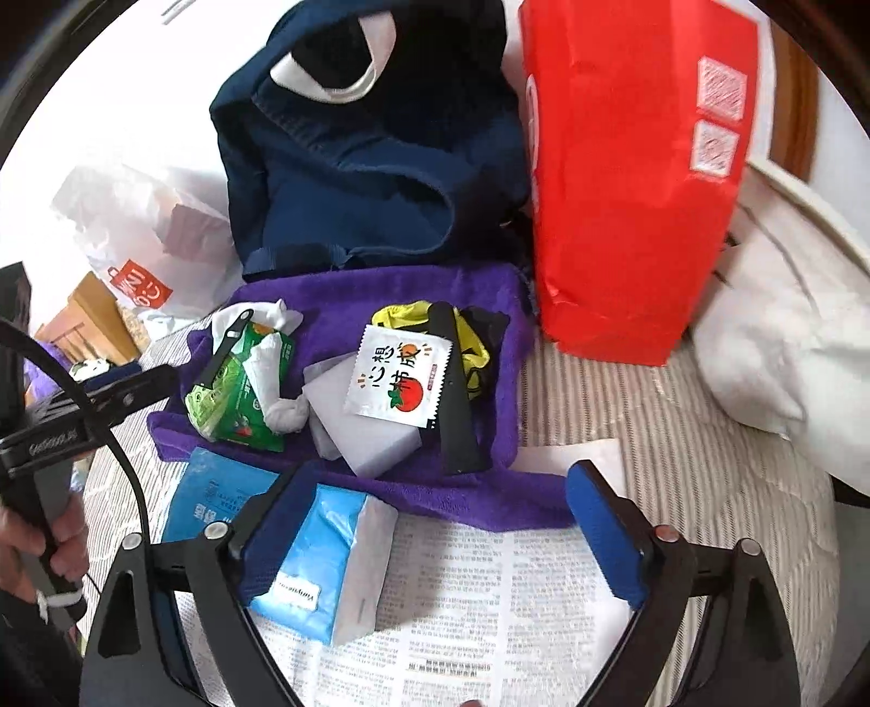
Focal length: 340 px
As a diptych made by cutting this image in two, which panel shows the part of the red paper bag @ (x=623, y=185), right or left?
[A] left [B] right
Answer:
[B] right
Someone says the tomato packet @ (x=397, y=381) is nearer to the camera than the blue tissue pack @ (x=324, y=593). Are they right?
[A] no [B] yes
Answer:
[A] no
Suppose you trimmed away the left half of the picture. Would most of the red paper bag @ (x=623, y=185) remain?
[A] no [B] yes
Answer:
[B] yes
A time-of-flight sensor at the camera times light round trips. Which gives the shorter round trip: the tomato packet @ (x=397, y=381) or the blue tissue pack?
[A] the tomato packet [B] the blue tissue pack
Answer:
[B] the blue tissue pack
